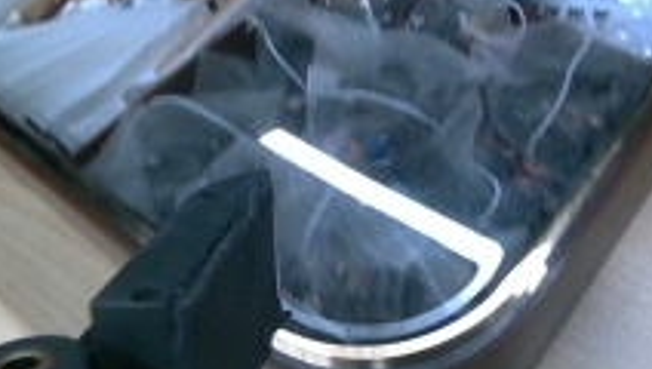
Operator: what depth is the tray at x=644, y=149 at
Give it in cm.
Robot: 15.6
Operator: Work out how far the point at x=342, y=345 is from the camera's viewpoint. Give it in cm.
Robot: 13.8
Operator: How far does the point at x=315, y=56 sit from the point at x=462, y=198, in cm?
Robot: 6.6
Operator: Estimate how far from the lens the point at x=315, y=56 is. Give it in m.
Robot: 0.203
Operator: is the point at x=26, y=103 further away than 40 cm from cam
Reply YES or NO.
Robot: NO.
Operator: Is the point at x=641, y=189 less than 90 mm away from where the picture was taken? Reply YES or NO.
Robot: NO.
